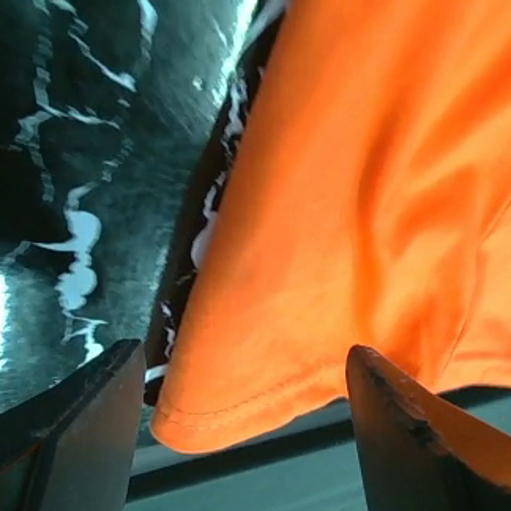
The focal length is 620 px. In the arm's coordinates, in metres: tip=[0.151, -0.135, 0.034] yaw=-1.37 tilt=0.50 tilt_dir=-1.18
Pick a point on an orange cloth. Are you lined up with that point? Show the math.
Orange cloth: at (508, 70)
Where the gripper would land: (218, 313)
Error right in the picture ≈ 0.081 m
Error up in the picture ≈ 0.049 m
Picture right, in the arm's axes = (cos(yaw), sin(yaw)) = (cos(-1.37), sin(-1.37)) = (0.199, -0.980)
Picture up, in the arm's axes = (-sin(yaw), cos(yaw)) = (0.980, 0.199)
Move = error right × picture right + error up × picture up = 0.081 × (0.199, -0.980) + 0.049 × (0.980, 0.199) = (0.064, -0.070) m
Target = tip + move = (0.151, -0.135) + (0.064, -0.070) = (0.215, -0.205) m
Distance to move = √(0.064² + (-0.070)²) = 0.095 m
Lined up (within 0.02 m)? 0.095 ≥ 0.02, so no
